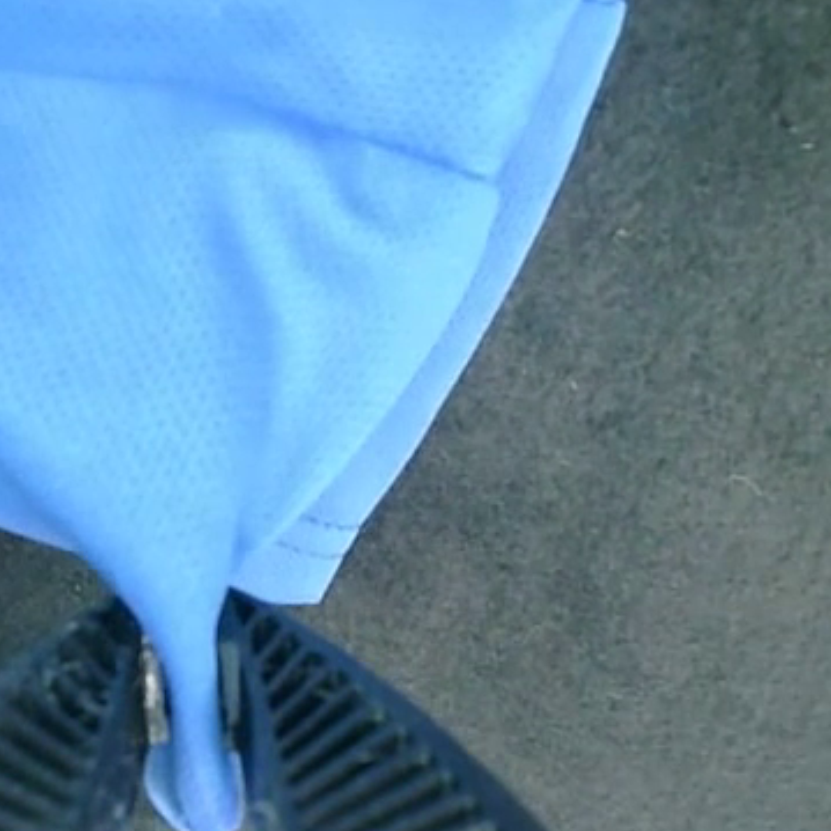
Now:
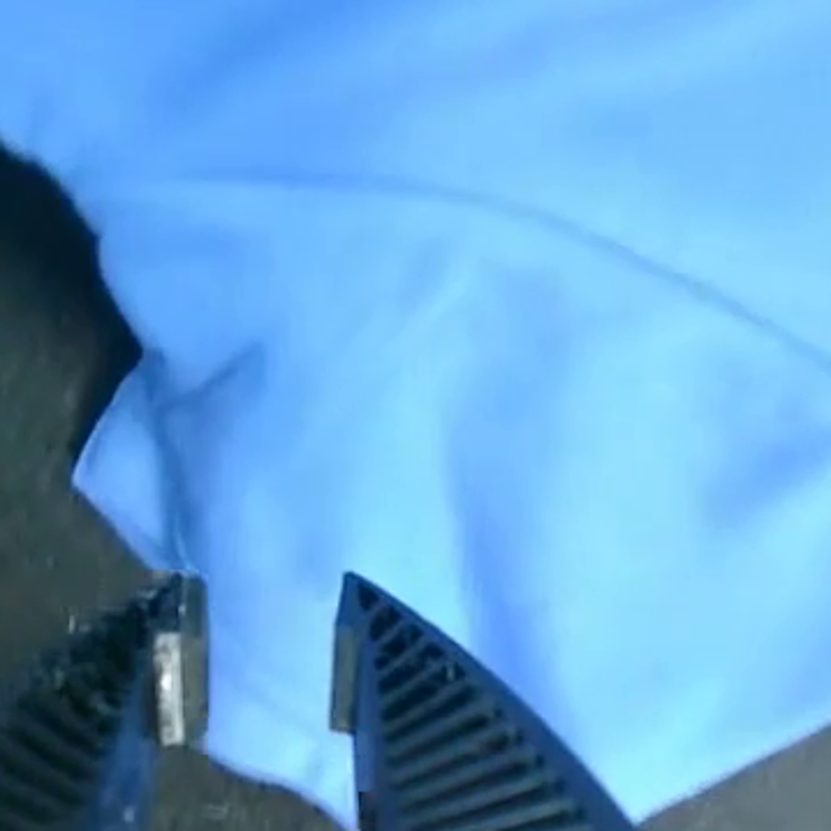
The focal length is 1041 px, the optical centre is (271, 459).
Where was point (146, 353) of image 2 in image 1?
moved
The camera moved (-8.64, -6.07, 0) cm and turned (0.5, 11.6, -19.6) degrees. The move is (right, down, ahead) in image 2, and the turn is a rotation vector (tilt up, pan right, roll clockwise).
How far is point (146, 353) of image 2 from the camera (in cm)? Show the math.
Match in image 1: it moved, so can't triangulate
Depth ≈ 14.3 cm
